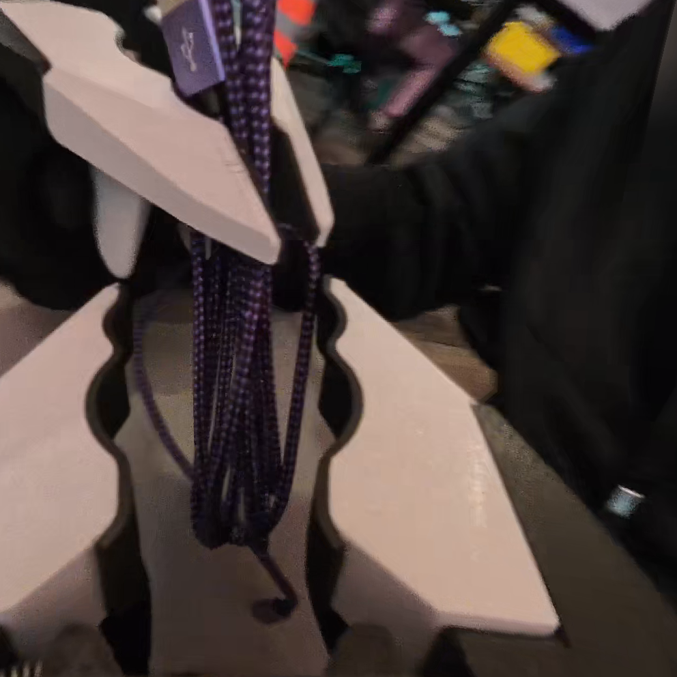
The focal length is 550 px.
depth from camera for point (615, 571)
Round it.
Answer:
7cm
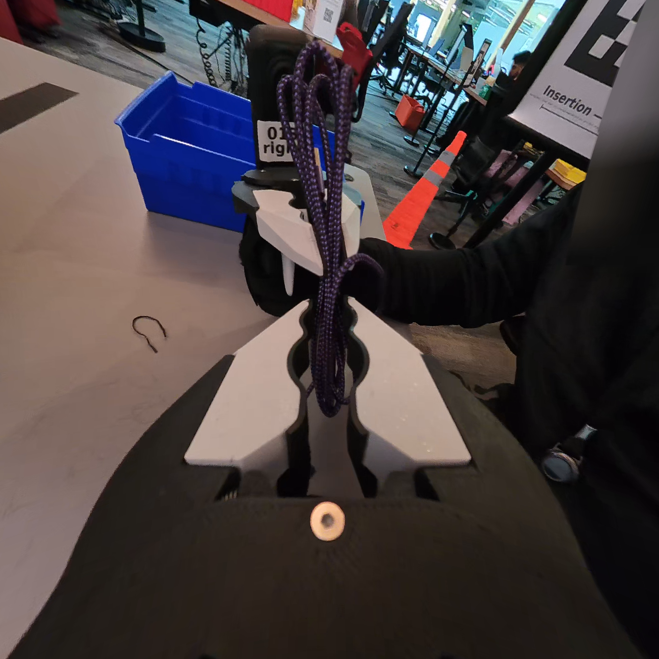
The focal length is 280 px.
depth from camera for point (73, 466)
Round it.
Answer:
19cm
